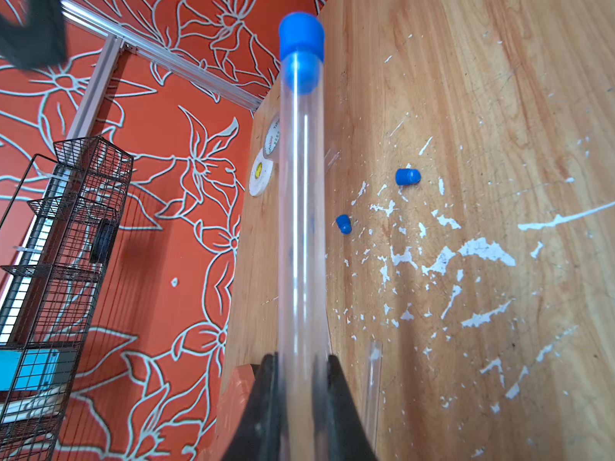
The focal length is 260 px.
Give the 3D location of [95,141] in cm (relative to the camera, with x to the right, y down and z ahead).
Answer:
(-48.3, -19.1, 58.5)

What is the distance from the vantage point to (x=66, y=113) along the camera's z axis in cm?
58.2

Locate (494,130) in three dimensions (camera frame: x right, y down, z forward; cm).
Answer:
(14.7, -7.4, 20.0)

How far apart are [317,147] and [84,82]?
0.82 meters

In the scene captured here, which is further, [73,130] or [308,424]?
[73,130]

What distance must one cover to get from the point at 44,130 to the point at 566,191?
0.85m

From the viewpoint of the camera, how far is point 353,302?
297 mm

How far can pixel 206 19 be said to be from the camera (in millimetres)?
657

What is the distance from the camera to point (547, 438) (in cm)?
14.9

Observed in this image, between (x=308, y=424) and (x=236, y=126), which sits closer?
(x=308, y=424)

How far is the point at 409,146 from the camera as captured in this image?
269 millimetres

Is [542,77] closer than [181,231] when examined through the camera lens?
Yes

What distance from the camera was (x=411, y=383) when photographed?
0.727 feet

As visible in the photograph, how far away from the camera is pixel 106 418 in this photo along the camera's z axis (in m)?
0.51

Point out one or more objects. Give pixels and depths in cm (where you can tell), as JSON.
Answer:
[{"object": "clear test tube", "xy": [299, 239]}, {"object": "blue stopper", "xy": [301, 39], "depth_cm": 8.4}]

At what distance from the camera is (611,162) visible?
0.14m

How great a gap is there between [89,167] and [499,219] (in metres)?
0.71

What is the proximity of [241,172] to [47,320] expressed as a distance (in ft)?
1.77
